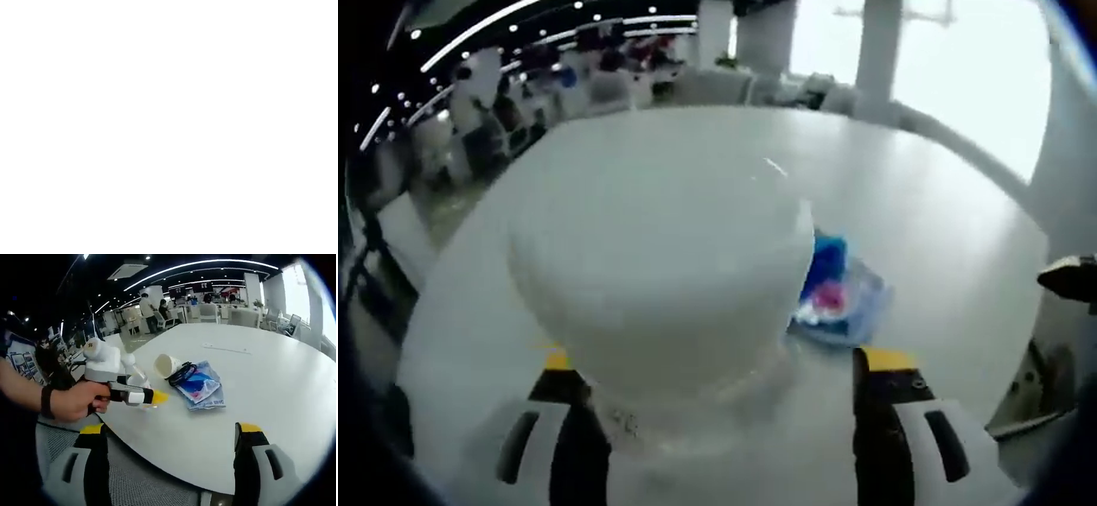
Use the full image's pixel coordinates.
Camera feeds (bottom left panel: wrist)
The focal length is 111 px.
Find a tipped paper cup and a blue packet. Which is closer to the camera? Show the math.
Tipped paper cup: pixel (167, 365), depth ≈ 34.3 cm
Blue packet: pixel (202, 388), depth ≈ 28.9 cm
Depths: 28.9 < 34.3
Closer: blue packet
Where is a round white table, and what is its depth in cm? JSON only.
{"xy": [262, 359], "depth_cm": 38.8}
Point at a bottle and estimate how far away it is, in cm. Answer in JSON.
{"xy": [135, 376], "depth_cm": 26.0}
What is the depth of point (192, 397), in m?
0.299
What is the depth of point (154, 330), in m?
3.695
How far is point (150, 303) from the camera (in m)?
2.794
